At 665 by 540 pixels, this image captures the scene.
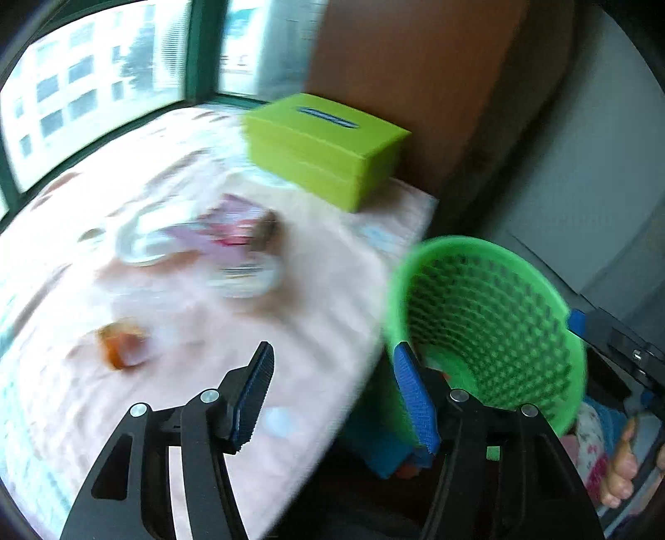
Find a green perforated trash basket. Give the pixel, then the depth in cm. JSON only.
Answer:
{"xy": [499, 324], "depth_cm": 33.8}

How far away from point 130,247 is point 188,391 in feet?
0.596

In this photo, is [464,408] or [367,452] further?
[367,452]

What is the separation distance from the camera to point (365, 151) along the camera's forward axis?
0.263m

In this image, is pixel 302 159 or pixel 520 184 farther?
pixel 520 184

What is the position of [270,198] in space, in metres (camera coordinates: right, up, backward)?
(-0.081, 0.111, -0.319)

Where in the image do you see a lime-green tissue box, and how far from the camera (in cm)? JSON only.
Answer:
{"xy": [328, 150], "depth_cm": 27.1}

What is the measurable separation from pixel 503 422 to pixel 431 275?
10.07 inches

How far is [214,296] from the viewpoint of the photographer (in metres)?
0.221

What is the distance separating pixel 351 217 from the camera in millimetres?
324

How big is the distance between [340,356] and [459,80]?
0.398 m

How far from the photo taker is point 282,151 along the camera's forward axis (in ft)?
1.029

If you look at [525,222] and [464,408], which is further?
[525,222]

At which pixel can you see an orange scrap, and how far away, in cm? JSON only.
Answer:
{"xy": [123, 343], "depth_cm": 15.3}

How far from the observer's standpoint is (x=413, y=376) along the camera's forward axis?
0.090 meters

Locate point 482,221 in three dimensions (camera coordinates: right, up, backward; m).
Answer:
(0.461, 0.187, -0.665)

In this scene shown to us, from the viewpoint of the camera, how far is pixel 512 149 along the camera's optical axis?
0.490 metres

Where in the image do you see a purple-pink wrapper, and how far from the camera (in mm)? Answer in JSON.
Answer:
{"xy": [233, 229], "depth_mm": 219}

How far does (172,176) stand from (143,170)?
7.7 centimetres

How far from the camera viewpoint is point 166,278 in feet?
0.727

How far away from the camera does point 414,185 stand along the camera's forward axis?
0.409 m
